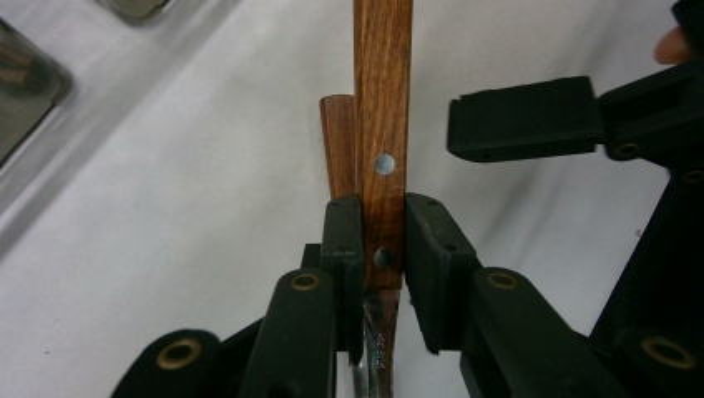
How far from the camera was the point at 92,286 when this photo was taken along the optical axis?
139mm

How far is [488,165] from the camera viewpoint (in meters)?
0.162

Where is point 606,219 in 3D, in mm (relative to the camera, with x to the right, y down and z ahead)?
(116, 9, 163)

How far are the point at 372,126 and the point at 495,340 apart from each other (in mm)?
52

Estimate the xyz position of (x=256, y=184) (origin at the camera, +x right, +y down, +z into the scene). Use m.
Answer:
(-0.040, -0.006, 0.151)

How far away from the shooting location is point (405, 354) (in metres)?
0.145

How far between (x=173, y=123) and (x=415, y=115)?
0.345 ft

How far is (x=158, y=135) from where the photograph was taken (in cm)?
15.1

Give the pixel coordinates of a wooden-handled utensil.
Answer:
(382, 166)

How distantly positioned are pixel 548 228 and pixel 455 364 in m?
0.072

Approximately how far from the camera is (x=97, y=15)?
157 mm

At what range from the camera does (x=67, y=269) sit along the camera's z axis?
139 mm

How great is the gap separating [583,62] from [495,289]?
16.4 cm

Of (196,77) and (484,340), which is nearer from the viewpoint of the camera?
(484,340)

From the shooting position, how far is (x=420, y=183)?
0.157 m

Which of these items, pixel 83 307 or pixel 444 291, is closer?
pixel 444 291

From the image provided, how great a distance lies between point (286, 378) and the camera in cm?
4.6

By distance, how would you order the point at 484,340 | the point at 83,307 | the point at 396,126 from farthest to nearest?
the point at 83,307, the point at 396,126, the point at 484,340
